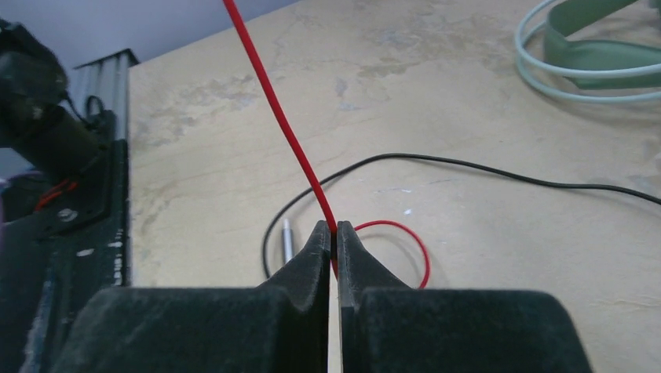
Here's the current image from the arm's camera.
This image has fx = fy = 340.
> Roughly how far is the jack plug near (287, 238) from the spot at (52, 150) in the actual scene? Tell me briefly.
Looks like 27.2 centimeters.
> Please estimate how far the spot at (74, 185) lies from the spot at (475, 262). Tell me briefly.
My estimate is 40.6 centimeters.
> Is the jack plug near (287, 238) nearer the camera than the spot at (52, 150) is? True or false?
true
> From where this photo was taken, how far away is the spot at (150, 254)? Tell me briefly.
The camera is 30.5 centimeters from the spot at (150, 254).
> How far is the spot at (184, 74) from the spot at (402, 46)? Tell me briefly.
roughly 31.9 centimeters
